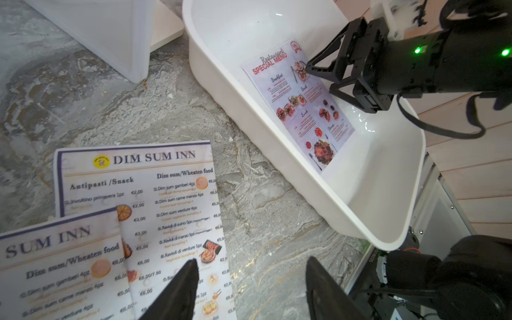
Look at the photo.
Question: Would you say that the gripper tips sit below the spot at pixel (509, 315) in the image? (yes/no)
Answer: no

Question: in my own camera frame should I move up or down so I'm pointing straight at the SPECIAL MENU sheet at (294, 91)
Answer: up

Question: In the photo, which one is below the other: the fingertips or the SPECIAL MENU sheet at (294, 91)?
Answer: the fingertips

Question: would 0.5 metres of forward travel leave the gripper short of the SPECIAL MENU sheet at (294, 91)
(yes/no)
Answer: no

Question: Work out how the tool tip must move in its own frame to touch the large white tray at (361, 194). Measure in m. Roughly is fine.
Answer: right 0.18 metres, then down 0.09 metres, then forward 0.18 metres

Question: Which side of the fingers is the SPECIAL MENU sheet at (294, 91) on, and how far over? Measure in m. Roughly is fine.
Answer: right 0.07 metres

